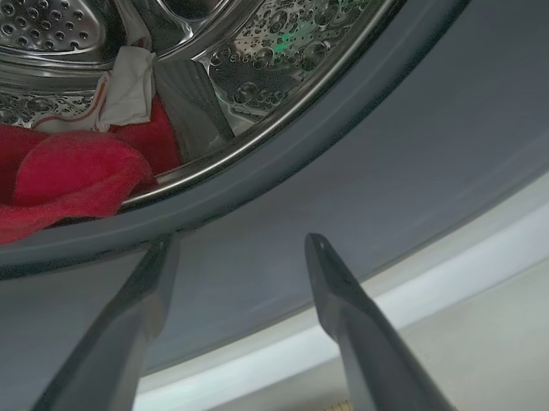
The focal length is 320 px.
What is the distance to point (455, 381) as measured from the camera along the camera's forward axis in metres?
0.376

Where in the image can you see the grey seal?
[288,176]

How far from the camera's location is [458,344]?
39.9 cm

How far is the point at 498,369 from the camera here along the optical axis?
0.381m

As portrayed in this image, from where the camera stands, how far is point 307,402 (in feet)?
0.841

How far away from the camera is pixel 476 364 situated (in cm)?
38.4

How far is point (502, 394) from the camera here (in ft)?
1.203

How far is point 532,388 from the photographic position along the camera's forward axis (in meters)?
0.368
